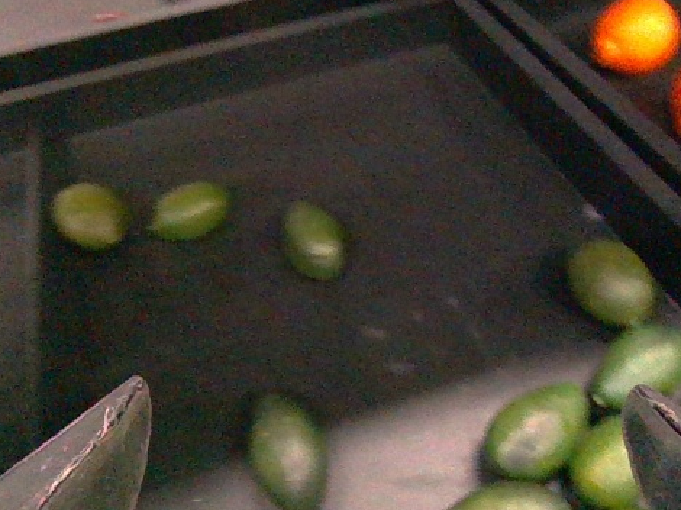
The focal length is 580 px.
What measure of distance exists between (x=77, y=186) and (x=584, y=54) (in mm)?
671

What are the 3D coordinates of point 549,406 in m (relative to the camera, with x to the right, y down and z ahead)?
(0.158, 0.114, 0.431)

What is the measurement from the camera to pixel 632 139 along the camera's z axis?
0.58m

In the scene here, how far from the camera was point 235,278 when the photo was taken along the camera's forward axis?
0.59 metres

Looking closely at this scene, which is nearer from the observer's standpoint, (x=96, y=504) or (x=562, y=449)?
(x=96, y=504)

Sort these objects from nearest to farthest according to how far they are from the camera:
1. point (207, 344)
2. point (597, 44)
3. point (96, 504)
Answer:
point (96, 504), point (207, 344), point (597, 44)

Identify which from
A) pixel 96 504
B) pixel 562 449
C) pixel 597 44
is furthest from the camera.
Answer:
pixel 597 44

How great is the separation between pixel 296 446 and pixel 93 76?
0.55 m

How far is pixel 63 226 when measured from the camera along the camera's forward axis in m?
0.61

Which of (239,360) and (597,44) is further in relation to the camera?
(597,44)

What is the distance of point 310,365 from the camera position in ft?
1.72

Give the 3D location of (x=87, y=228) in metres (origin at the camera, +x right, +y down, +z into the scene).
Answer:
(-0.267, -0.028, 0.607)

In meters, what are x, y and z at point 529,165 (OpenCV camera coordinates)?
(0.223, -0.105, 0.686)

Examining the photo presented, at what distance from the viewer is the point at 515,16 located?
0.75 m

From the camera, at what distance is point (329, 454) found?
0.46m

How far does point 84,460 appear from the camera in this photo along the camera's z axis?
7.7 centimetres

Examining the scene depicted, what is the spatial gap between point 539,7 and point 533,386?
59.0cm

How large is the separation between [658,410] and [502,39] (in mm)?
718

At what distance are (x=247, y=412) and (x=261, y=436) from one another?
0.195ft

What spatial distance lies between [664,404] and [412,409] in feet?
1.35

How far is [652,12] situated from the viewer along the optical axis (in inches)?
28.19

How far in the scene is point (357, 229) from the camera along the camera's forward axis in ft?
2.06
